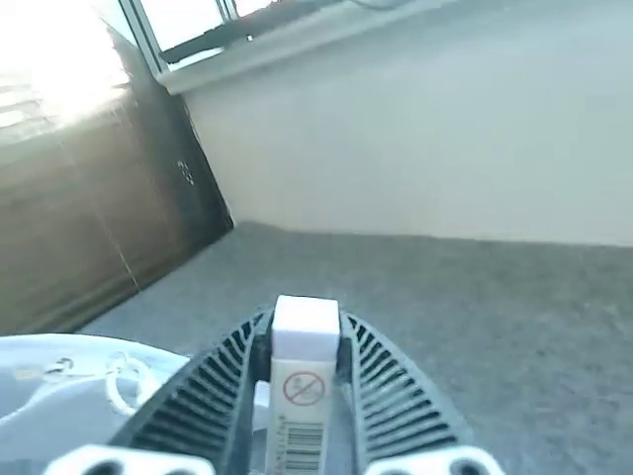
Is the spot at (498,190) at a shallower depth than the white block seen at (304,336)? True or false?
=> False
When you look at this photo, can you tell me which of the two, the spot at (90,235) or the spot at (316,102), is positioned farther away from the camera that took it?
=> The spot at (90,235)
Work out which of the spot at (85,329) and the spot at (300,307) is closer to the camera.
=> The spot at (300,307)
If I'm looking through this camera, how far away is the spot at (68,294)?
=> About 64.5 cm
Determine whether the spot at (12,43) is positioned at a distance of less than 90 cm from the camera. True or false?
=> True
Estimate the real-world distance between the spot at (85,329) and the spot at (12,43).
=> About 38.8 cm
